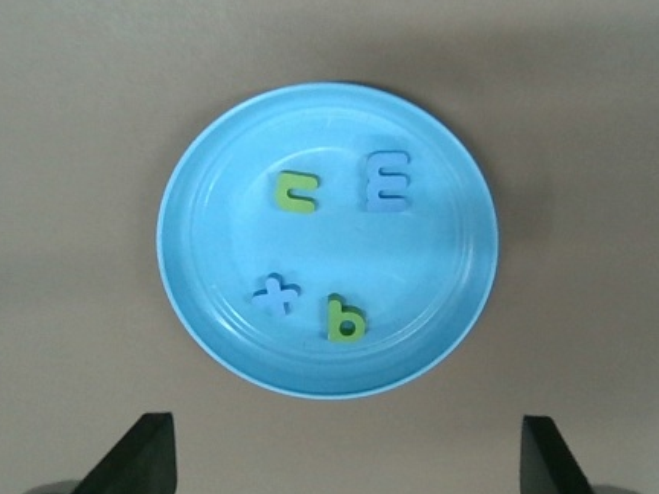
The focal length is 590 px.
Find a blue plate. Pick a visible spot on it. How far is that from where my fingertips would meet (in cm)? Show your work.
Where the fingertips would meet: at (347, 449), depth: about 16.4 cm
Blue plate: at (327, 234), depth: about 36.6 cm
Forward = object depth - fingertip depth = 36.6 - 16.4 = 20.2 cm
Right of the fingertips: about -2.5 cm
Down from the fingertips: about -5.7 cm
Straight-line distance = sqrt(forward^2 + right^2 + down^2) = sqrt(20.2^2 + (-2.5)^2 + (-5.7)^2) = 21.1 cm
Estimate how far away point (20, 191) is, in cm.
35.1
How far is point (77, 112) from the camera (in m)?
0.337
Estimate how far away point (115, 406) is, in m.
0.403
